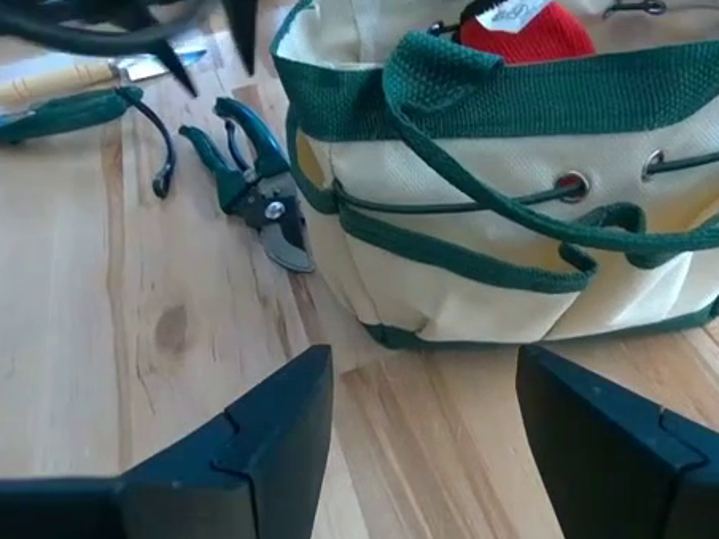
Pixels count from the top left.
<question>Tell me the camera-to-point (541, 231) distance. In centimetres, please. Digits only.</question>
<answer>14.8</answer>
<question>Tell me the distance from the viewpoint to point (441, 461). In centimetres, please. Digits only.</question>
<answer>21.2</answer>
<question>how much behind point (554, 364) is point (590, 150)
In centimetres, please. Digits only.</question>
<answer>5.1</answer>
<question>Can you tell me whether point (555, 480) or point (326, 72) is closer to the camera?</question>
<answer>point (555, 480)</answer>
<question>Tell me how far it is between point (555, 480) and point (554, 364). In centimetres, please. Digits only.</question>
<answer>2.0</answer>
